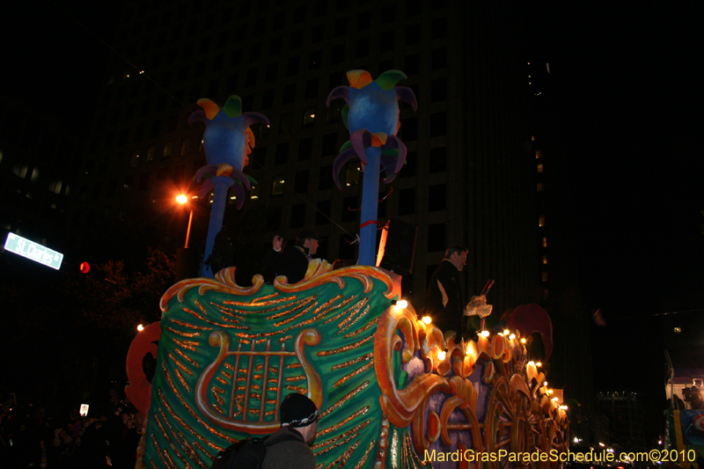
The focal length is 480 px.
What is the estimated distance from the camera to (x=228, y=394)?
5.24 m

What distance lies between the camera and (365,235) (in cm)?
576

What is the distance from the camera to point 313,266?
5281mm

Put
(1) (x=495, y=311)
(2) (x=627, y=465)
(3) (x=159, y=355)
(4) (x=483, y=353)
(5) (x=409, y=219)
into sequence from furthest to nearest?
(1) (x=495, y=311) > (5) (x=409, y=219) > (2) (x=627, y=465) > (4) (x=483, y=353) > (3) (x=159, y=355)

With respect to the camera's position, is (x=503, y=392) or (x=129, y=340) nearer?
(x=503, y=392)

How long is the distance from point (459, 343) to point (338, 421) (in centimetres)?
224

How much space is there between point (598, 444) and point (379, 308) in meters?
40.9

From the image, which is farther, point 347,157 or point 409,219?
point 409,219

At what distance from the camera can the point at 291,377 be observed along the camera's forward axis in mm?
4996

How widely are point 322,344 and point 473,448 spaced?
2.85m

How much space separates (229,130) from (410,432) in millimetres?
4915

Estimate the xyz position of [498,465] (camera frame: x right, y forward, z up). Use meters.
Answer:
(2.14, 6.99, -3.37)

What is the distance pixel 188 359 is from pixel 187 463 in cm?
111

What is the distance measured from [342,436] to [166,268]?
16676 mm

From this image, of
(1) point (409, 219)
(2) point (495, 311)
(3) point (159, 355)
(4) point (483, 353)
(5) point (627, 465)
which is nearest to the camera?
(3) point (159, 355)

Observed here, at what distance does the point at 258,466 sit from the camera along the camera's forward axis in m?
2.68

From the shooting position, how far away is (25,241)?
29.8 feet

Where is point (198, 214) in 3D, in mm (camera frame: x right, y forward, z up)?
(-7360, 22953, 970)

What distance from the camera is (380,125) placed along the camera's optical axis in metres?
6.18

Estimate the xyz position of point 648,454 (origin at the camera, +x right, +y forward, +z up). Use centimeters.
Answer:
(698, 1129, -519)

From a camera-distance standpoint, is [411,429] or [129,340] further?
[129,340]

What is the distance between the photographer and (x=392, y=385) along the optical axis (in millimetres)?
4570

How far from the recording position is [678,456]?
17188mm
